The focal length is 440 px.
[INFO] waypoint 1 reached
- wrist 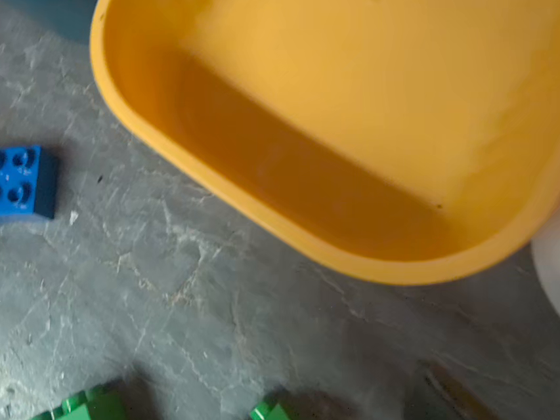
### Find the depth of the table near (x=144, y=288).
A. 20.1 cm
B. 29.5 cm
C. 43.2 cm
A. 20.1 cm

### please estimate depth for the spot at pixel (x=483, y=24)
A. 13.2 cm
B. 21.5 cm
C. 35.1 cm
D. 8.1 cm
B. 21.5 cm

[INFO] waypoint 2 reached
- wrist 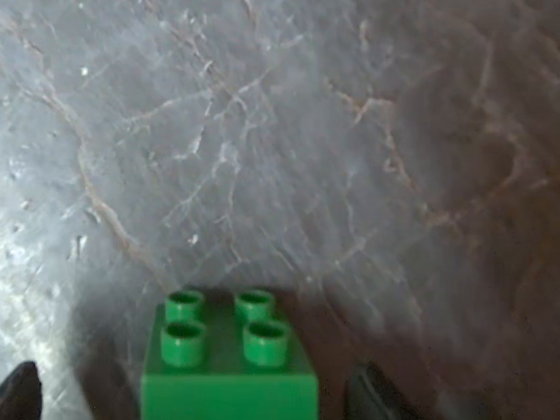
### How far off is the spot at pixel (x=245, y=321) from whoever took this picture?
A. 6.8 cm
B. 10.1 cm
B. 10.1 cm

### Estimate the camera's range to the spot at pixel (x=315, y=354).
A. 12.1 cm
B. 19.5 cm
A. 12.1 cm

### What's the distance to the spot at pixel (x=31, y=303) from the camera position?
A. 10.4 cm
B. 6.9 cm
A. 10.4 cm

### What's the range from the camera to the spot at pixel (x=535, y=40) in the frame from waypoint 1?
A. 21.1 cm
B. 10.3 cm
A. 21.1 cm

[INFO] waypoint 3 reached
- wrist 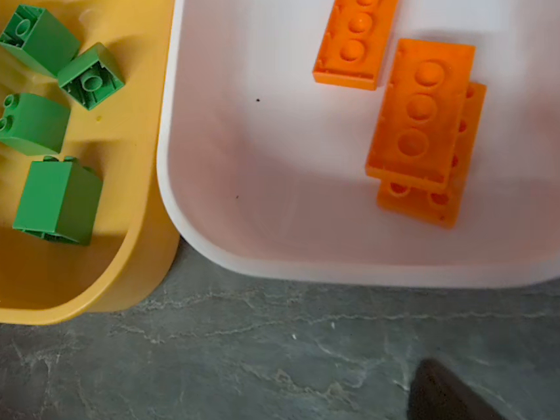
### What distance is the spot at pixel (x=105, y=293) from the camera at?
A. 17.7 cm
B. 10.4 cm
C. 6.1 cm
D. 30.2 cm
A. 17.7 cm

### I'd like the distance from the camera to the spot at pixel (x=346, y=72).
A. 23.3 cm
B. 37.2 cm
A. 23.3 cm

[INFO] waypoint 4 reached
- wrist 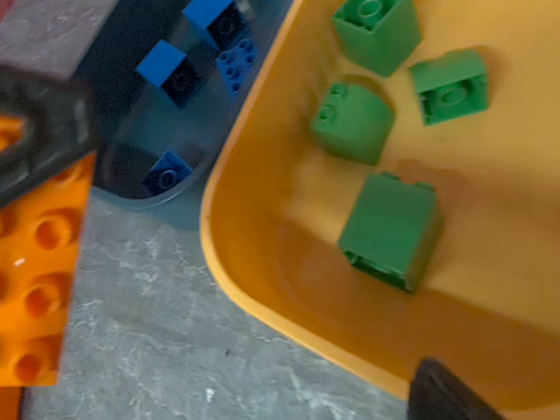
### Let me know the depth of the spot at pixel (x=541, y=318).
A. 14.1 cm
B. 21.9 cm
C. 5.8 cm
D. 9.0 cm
B. 21.9 cm

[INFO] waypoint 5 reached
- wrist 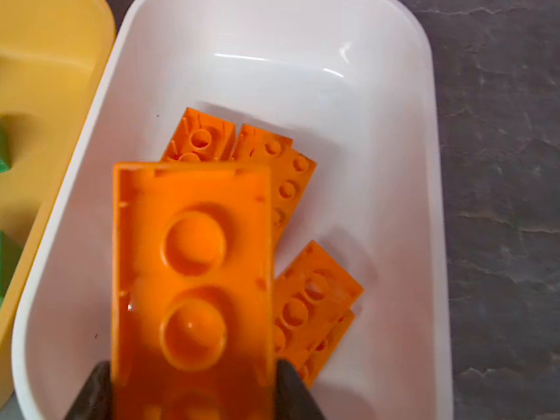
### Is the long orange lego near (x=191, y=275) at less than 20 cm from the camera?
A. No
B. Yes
B. Yes

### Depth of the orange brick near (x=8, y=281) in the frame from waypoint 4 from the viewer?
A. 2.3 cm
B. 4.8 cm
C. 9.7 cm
C. 9.7 cm

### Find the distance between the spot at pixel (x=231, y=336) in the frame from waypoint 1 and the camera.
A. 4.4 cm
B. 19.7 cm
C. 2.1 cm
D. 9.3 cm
B. 19.7 cm

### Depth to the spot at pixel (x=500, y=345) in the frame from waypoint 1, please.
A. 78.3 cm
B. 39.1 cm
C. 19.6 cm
C. 19.6 cm

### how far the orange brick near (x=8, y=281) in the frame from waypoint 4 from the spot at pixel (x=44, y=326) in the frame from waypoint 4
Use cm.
1.4 cm

